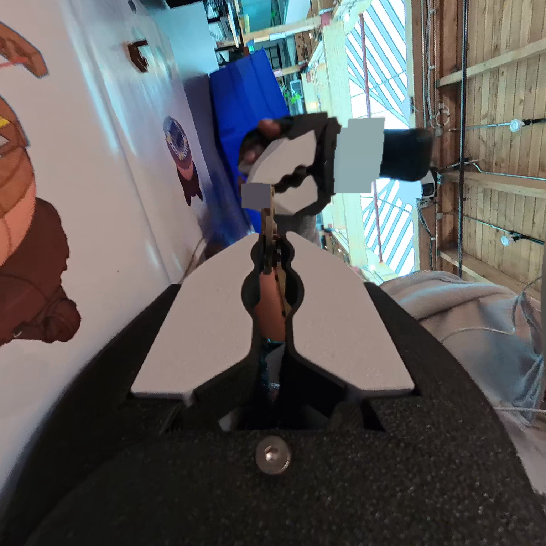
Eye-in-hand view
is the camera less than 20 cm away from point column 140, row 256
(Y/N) Y
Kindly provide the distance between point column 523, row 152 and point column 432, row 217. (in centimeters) 138 cm
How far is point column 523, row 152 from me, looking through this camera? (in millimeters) 3044 mm
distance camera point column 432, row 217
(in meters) 4.31 m
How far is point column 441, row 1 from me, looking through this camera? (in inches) 134 in
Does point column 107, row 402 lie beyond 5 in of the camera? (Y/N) N
